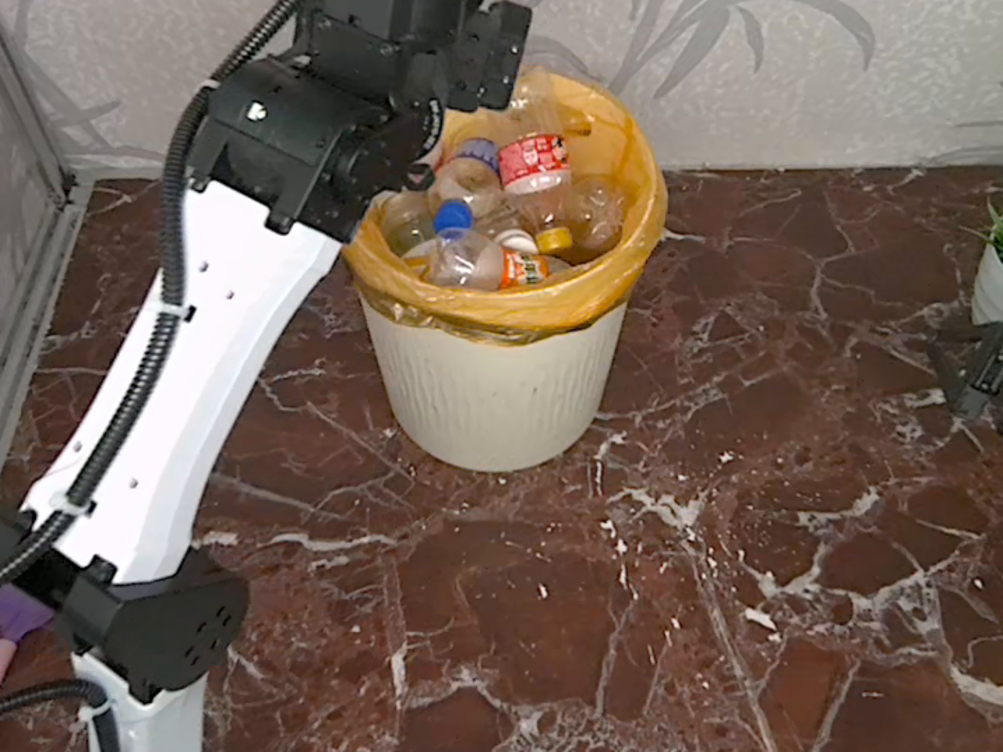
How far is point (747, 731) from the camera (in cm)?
83.3
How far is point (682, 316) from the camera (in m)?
1.107
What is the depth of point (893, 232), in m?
1.179
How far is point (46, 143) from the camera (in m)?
1.205
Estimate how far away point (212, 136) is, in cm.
47.2
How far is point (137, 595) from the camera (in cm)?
45.0
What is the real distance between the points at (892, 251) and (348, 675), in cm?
74.7
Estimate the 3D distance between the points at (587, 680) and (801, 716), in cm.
17.6
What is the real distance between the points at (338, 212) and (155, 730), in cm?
30.6
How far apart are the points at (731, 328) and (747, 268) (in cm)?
9.1
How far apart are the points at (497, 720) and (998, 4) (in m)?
0.886
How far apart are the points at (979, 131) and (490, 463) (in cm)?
73.3
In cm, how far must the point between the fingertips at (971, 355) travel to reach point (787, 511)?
28.3
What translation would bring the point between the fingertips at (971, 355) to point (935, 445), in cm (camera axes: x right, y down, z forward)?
8.4, 11.1, 26.0
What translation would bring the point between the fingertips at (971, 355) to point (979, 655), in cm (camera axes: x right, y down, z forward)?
6.7, 26.6, 13.2
